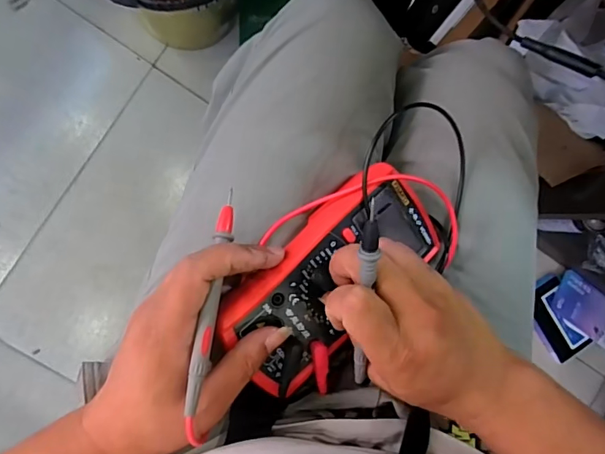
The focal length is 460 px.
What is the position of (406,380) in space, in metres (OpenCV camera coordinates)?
(0.063, 0.092, 0.278)

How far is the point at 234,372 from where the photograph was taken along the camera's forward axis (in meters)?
0.292

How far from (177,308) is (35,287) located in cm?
75.7

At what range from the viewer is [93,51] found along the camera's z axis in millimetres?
901

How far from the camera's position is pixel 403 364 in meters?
0.272

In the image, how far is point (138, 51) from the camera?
2.969ft

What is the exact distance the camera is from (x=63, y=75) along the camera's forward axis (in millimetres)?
900

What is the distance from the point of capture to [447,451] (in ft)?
1.136

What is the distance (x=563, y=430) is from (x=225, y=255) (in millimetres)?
239

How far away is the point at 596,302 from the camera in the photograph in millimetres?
994

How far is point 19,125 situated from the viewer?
89.2 cm

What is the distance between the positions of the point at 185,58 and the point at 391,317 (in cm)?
79.2

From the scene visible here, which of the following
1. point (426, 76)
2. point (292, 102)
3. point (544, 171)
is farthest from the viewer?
point (544, 171)

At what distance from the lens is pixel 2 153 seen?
34.70 inches

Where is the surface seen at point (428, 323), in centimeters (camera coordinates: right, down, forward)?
(7.5, 5.7, 27.5)

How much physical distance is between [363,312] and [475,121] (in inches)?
8.55

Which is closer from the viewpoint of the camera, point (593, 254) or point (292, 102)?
point (292, 102)

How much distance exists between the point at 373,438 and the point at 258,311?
124 mm

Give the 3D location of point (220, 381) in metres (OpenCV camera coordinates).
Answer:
(-0.050, 0.095, 0.287)

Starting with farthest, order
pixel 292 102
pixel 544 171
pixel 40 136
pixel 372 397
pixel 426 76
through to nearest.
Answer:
1. pixel 40 136
2. pixel 544 171
3. pixel 426 76
4. pixel 292 102
5. pixel 372 397

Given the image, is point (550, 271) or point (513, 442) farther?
point (550, 271)

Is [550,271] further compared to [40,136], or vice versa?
[550,271]

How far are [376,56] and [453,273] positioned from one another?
0.637 feet
